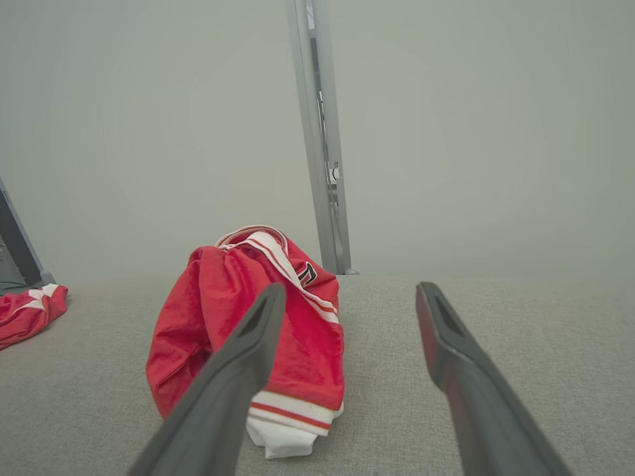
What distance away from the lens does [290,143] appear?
0.737 metres

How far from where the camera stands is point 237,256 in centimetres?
28.4

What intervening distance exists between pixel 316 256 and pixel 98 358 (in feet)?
1.697

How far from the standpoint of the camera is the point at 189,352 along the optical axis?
244 millimetres

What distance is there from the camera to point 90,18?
767mm

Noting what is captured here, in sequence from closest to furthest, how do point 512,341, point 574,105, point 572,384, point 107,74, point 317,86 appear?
point 572,384, point 512,341, point 574,105, point 317,86, point 107,74

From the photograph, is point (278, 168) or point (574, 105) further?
point (278, 168)

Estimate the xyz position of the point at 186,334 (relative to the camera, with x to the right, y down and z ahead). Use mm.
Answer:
(-98, 73, 249)

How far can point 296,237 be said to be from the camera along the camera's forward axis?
80.5 cm

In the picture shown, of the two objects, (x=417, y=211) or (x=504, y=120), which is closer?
(x=504, y=120)

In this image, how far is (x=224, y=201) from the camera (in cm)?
83.4

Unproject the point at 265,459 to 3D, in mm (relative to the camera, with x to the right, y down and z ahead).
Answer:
(-37, 154, 218)

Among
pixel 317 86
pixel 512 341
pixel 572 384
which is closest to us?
pixel 572 384

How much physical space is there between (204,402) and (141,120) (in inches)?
35.57

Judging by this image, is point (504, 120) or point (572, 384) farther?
point (504, 120)

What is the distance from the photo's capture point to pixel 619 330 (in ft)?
0.949

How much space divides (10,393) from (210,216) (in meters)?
0.575

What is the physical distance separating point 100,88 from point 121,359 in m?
0.731

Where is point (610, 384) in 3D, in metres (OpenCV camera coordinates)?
(0.234, 0.116, 0.228)

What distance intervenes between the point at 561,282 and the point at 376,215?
406 mm

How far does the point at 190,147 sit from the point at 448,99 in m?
0.577

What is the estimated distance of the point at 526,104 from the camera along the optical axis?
1.893 ft

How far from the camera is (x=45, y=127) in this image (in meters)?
0.906
